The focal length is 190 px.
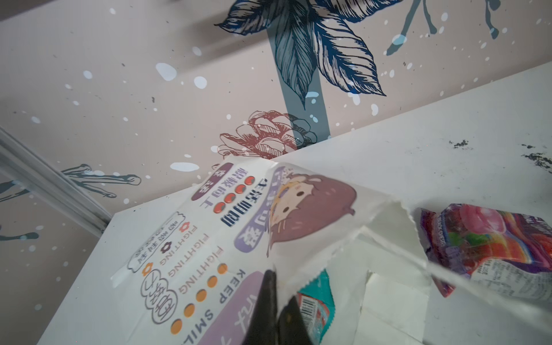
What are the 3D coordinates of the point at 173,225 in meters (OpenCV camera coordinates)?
(-0.112, 0.059, 0.215)

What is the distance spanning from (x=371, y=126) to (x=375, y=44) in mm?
158

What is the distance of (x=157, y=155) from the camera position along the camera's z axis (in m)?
0.455

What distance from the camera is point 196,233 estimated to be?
190 mm

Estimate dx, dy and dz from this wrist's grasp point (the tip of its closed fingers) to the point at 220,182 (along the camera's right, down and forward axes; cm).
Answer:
(-6.6, -3.5, 14.4)

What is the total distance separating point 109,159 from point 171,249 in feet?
1.279

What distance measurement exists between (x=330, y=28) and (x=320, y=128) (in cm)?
18.8

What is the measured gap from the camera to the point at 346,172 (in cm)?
37.8

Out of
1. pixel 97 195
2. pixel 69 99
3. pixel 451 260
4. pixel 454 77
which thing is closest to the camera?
pixel 451 260

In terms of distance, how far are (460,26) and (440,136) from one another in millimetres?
219

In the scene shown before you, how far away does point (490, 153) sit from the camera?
1.043 ft

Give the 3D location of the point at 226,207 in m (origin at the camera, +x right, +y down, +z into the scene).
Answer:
(-0.049, 0.037, 0.200)

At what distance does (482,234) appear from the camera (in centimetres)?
18.1

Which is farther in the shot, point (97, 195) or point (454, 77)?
point (97, 195)

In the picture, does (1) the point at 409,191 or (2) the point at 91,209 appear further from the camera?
(2) the point at 91,209

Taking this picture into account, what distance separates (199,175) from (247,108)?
8.12 inches

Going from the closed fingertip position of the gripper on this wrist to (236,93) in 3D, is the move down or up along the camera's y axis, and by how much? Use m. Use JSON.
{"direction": "up", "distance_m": 0.198}

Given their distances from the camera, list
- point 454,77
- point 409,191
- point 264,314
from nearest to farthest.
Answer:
point 264,314, point 409,191, point 454,77

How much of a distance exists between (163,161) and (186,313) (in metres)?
0.398

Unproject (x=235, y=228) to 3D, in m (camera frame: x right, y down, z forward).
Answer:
(-0.036, 0.051, 0.177)

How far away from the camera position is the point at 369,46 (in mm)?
391

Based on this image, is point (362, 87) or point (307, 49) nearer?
point (307, 49)

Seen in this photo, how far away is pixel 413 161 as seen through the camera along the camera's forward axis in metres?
0.351

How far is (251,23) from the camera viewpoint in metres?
0.344

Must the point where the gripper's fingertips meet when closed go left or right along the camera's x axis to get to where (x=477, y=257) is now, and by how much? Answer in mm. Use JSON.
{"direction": "right", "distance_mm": 182}

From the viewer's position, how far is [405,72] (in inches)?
16.91

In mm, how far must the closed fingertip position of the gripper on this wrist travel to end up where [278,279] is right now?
12
